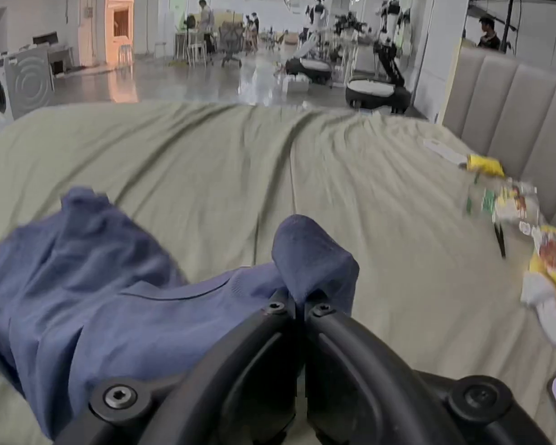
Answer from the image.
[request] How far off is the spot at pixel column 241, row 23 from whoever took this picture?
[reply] The distance between the lens and the spot at pixel column 241, row 23 is 383.5 cm.
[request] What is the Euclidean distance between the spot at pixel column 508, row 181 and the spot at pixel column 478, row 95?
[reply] distance from the spot at pixel column 508, row 181 to the spot at pixel column 478, row 95 is roughly 32.8 cm
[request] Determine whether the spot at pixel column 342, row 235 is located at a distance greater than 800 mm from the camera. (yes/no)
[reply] No.
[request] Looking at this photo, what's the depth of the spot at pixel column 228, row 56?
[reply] Measured from the camera, the spot at pixel column 228, row 56 is 436.6 cm away.
